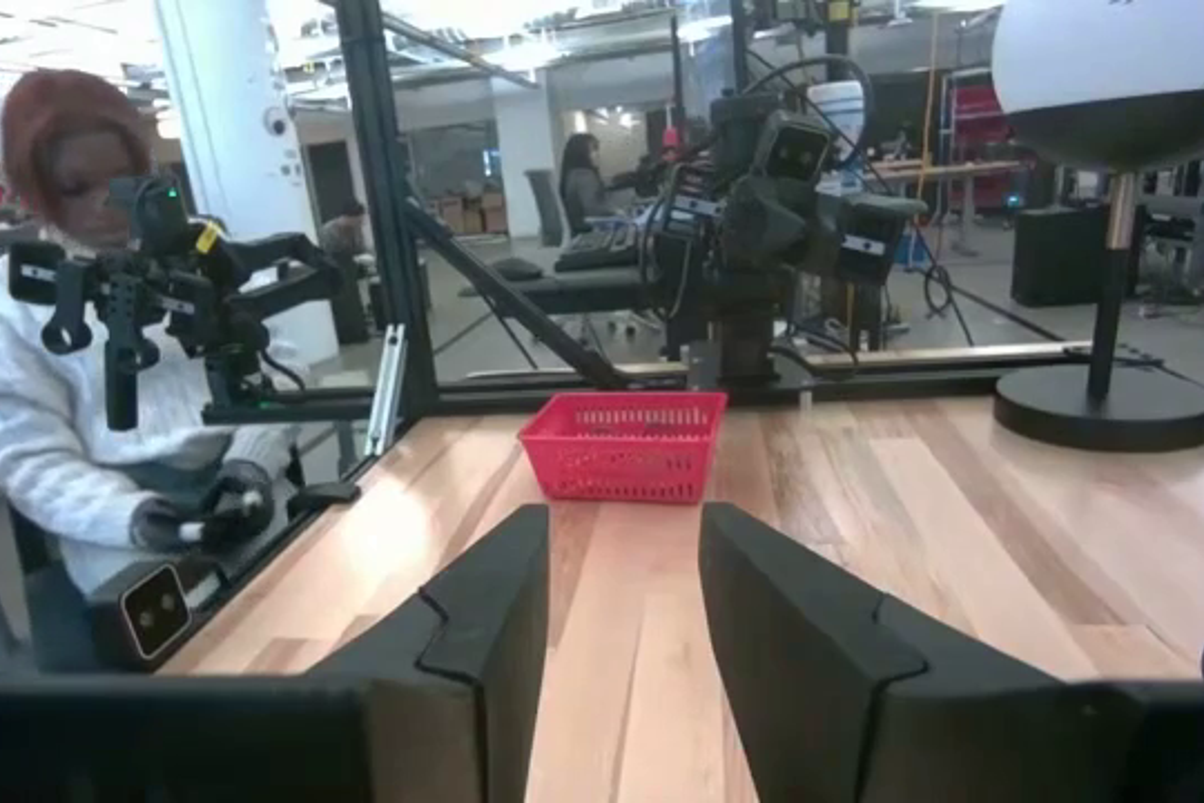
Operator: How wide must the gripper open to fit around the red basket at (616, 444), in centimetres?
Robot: 14.2
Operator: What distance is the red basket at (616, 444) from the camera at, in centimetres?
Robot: 53.9
